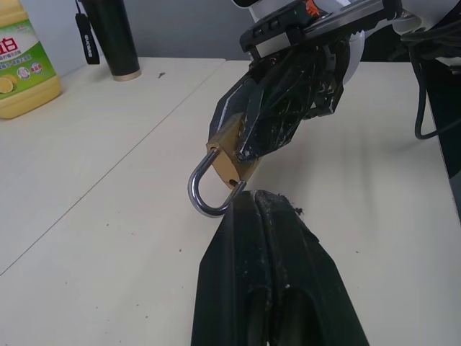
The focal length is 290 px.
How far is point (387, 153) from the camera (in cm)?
32.9
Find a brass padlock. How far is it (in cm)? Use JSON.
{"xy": [234, 172], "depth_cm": 11.0}
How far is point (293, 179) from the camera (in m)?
0.316
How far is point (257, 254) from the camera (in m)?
0.065
